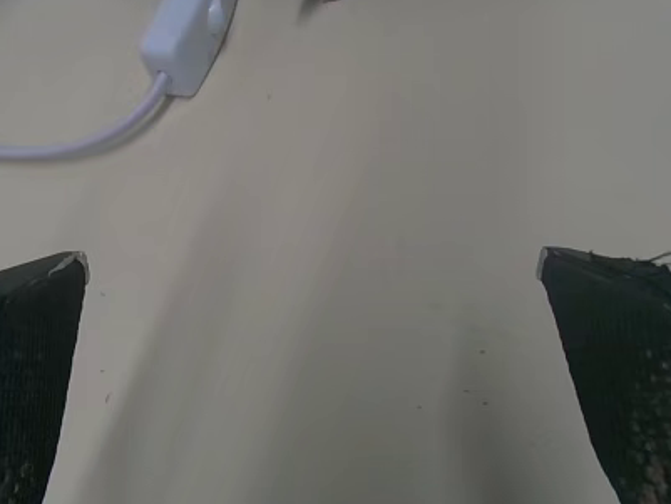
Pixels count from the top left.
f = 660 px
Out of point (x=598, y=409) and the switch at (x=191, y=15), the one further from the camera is the switch at (x=191, y=15).
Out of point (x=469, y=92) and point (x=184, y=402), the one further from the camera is point (x=469, y=92).
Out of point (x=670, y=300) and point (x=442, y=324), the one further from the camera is point (x=442, y=324).
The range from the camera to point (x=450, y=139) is 191 mm.
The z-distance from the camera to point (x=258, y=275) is 178 mm.
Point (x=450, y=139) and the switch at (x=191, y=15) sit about 86 mm from each other.
